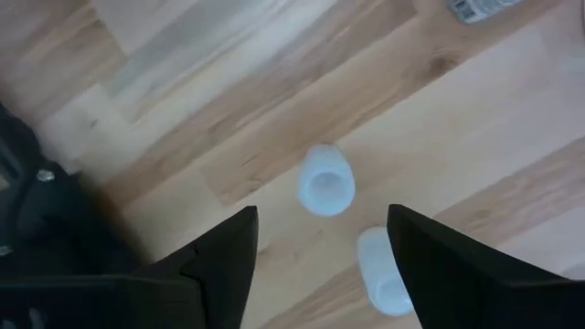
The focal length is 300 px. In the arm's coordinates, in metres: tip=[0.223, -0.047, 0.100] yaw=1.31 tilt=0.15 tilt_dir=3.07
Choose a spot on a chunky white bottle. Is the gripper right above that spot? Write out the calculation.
Chunky white bottle: at (325, 193)
Where the gripper would land: (317, 185)
Offset right in the picture ≈ 0.004 m
Offset up in the picture ≈ -0.004 m
Picture right, in the arm's axes = (cos(yaw), sin(yaw)) = (cos(1.31), sin(1.31)) = (0.258, 0.966)
Picture up, in the arm's axes = (-sin(yaw), cos(yaw)) = (-0.966, 0.258)
Move = offset right * picture right + offset up * picture up = 0.004 * (0.258, 0.966) + (-0.004) * (-0.966, 0.258) = (0.005, 0.003) m
Target = tip + move = (0.223, -0.047) + (0.005, 0.003) = (0.228, -0.044) m
Length of the move = sqrt(0.005^2 + 0.003^2) = 0.006 m
Lined up (within 0.02 m)? 0.006 < 0.02, so yes
